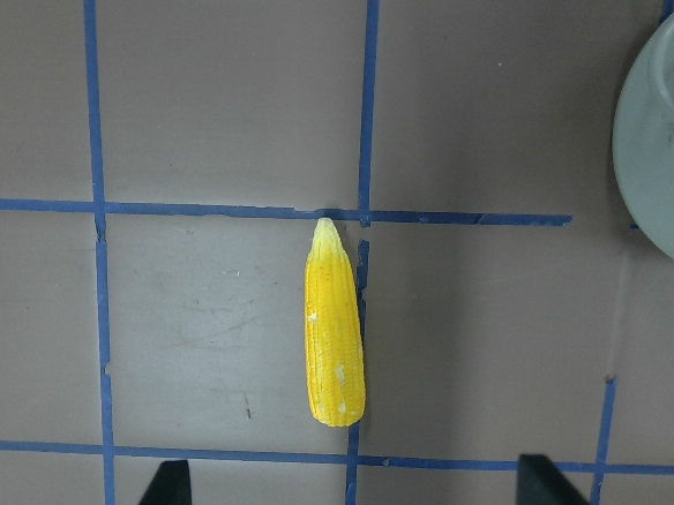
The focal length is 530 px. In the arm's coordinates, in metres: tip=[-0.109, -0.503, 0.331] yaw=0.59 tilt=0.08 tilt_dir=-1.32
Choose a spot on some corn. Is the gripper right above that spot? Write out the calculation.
Corn: at (334, 354)
Spot straight below the gripper: (331, 285)
Error right in the image ≈ 0.002 m
Error up in the image ≈ -0.059 m
Image right, in the arm's axes = (cos(yaw), sin(yaw)) = (cos(0.59), sin(0.59)) = (0.831, 0.556)
Image up, in the arm's axes = (-sin(yaw), cos(yaw)) = (-0.556, 0.831)
Move = error right * image right + error up * image up = 0.002 * (0.831, 0.556) + (-0.059) * (-0.556, 0.831) = (0.034, -0.048) m
New position = tip + move = (-0.109, -0.503) + (0.034, -0.048) = (-0.075, -0.551) m
Length of the move = sqrt(0.034^2 + (-0.048)^2) = 0.059 m
Lined up (within 0.02 m)? 0.059 >= 0.02, so no
